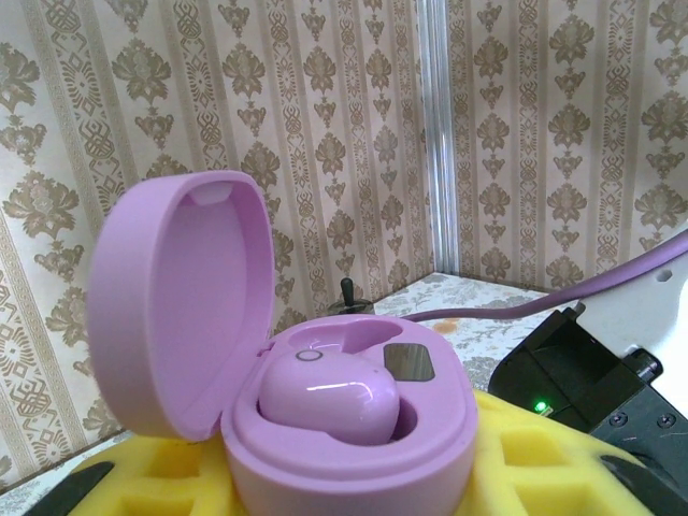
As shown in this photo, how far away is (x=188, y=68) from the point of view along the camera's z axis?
545mm

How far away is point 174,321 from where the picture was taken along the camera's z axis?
0.228 feet

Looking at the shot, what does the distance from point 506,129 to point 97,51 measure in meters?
0.672

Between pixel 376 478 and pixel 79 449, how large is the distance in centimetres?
60.7

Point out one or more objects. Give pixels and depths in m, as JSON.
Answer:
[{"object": "lilac charging case", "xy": [355, 431], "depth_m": 0.059}]

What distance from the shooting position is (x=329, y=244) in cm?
75.0

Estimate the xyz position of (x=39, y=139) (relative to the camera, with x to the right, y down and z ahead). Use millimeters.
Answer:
(-334, -129, 449)

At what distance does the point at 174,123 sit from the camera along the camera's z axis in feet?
1.780

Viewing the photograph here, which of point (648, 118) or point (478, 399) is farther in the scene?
point (648, 118)

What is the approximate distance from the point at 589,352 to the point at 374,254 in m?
0.660

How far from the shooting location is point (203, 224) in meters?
0.082

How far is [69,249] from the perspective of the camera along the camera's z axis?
1.575ft

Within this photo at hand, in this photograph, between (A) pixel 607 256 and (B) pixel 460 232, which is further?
(B) pixel 460 232

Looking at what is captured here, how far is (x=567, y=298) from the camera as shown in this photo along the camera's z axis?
209mm

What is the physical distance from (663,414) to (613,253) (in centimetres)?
67.4

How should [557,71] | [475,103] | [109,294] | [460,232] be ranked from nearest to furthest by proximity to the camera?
[109,294]
[557,71]
[475,103]
[460,232]

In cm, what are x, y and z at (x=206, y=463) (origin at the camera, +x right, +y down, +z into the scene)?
(-2.1, 3.1, 6.2)

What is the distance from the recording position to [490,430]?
6.8cm
